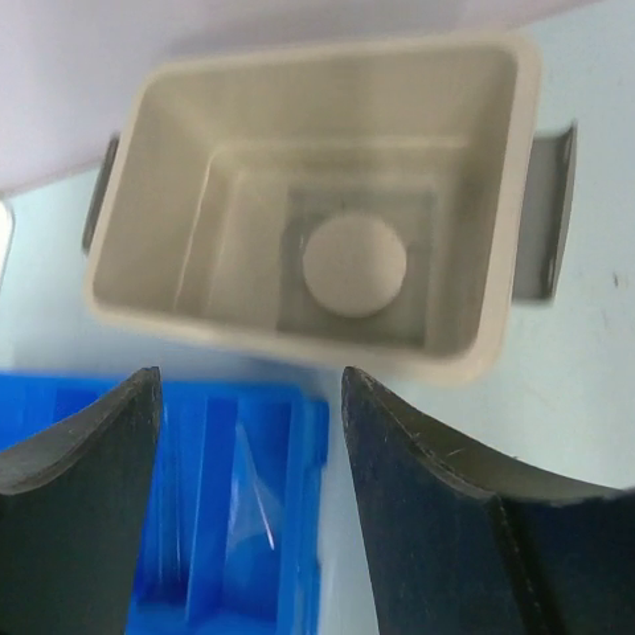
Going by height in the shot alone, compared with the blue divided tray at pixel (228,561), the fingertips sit higher.
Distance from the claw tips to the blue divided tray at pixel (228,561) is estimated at 34.5 cm.
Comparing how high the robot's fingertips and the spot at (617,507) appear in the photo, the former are higher.
